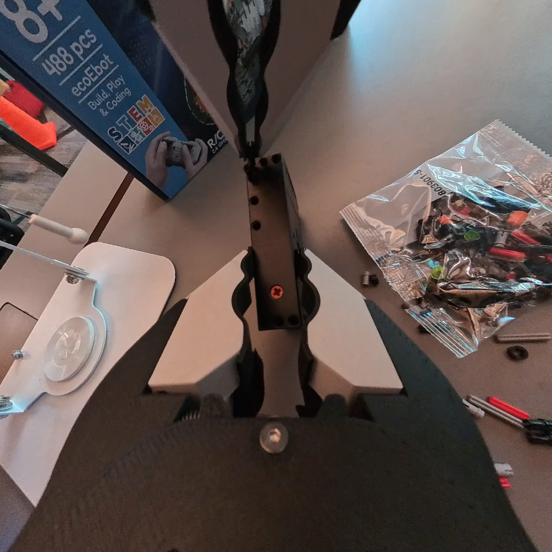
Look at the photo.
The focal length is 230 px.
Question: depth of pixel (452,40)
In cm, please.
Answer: 22.4 centimetres.

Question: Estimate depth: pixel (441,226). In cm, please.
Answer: 15.7 centimetres.

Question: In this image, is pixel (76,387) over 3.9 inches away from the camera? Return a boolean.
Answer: True

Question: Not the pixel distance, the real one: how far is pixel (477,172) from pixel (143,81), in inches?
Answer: 10.5 inches.

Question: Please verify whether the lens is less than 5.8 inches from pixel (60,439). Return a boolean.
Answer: False

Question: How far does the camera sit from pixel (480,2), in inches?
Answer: 9.0 inches.

